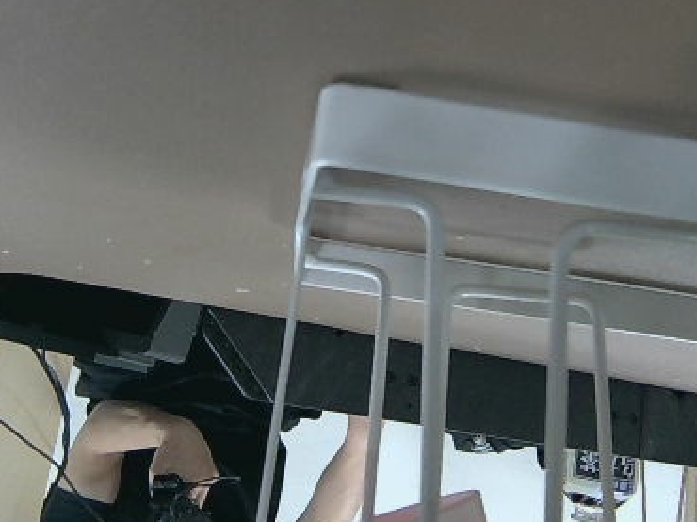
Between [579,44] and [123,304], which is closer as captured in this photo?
[579,44]

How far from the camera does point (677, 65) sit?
12.2 centimetres

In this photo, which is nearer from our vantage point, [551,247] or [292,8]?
[292,8]

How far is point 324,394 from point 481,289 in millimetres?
276

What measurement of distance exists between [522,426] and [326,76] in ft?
1.430

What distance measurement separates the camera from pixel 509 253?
250mm

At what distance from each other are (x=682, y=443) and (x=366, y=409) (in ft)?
0.711

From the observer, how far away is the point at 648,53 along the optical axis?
120 mm

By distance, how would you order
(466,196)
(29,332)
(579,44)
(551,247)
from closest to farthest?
(579,44) → (466,196) → (551,247) → (29,332)

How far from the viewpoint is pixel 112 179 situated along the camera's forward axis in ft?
0.766

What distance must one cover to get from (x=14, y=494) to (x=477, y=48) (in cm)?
99.2

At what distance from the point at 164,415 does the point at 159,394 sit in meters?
0.037

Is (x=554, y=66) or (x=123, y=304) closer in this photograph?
(x=554, y=66)

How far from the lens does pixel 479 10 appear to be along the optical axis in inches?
4.51

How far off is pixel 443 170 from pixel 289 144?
2.01 inches

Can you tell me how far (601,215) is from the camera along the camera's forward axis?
19.4 centimetres

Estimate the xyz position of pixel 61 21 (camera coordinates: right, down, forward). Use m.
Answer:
(-0.046, -0.038, 0.137)

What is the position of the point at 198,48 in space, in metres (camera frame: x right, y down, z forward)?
(-0.024, -0.034, 0.139)

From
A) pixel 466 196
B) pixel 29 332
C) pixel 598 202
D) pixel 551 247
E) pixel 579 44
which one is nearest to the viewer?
pixel 579 44

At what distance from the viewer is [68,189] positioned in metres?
0.251

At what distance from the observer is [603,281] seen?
266 mm

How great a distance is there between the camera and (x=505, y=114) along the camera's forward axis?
142mm

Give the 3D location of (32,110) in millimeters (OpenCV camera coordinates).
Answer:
(-67, -32, 184)
